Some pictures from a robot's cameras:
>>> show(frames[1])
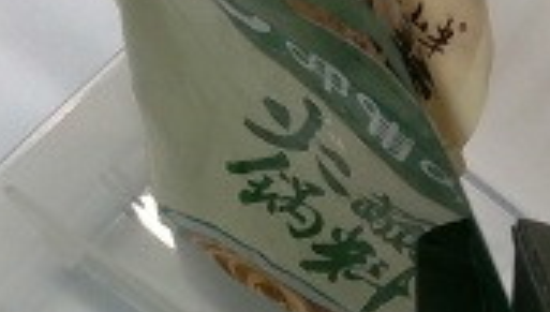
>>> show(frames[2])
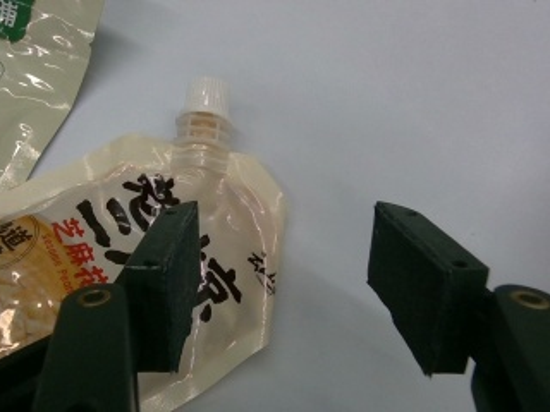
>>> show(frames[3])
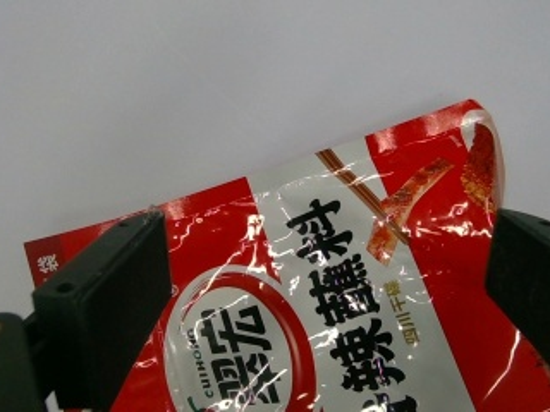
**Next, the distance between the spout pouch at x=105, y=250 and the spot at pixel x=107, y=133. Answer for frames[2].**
From the spout pouch at x=105, y=250 to the spot at pixel x=107, y=133 it is 0.054 metres.

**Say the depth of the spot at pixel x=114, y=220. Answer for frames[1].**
The estimated depth of the spot at pixel x=114, y=220 from the camera is 0.235 metres.

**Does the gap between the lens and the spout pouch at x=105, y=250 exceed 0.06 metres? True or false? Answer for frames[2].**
true

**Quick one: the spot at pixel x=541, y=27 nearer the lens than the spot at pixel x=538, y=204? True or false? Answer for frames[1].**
true

